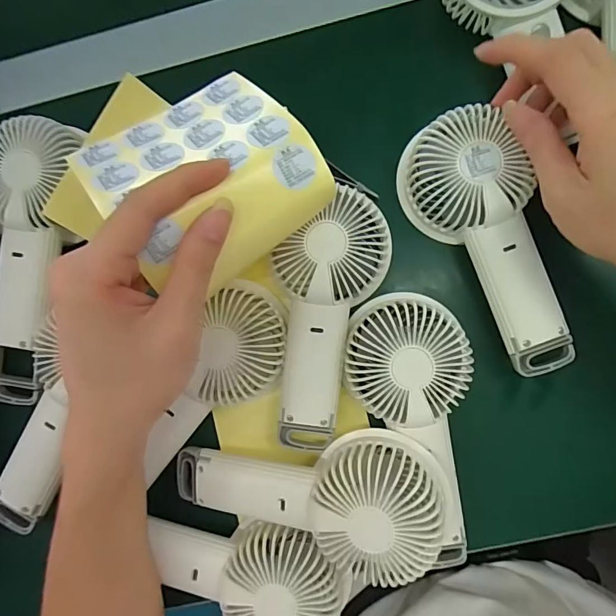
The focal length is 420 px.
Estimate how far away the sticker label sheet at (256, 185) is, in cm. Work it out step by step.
Endpoints: (140, 270), (315, 142)
True size ≈ 11.6 cm
Size in the image = √((315 − 140)² + (270 − 142)²) = 217 px
Depth = focal length × true size / size in the image = 420 × 11.6 / 217 = 22.5 cm
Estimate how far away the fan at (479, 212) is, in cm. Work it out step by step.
Endpoints: (428, 123), (571, 361)
True size ≈ 18.7 cm
Size in the image = √((571 − 428)² + (361 − 123)²) = 278 px
Depth = focal length × true size / size in the image = 420 × 18.7 / 278 = 28.3 cm
